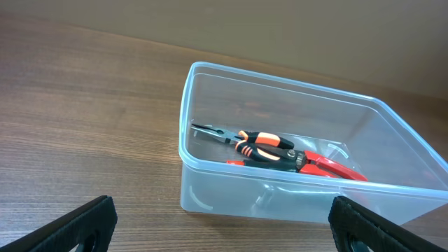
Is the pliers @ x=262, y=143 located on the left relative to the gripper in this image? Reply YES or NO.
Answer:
NO
